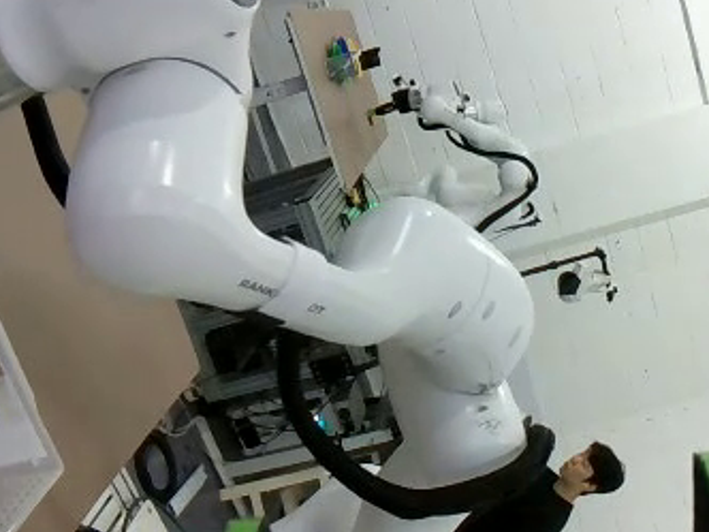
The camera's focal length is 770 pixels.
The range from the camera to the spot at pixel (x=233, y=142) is 0.43 m.
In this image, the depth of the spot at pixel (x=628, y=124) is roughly 4.09 m.
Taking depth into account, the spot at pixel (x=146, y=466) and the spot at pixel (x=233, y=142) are 2.22 m apart.
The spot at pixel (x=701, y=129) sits 4.02 m from the camera.
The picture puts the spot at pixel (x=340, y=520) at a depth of 0.91 m.
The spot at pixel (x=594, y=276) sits 3.98 m from the camera.
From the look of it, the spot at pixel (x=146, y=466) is 2.43 m from the camera.
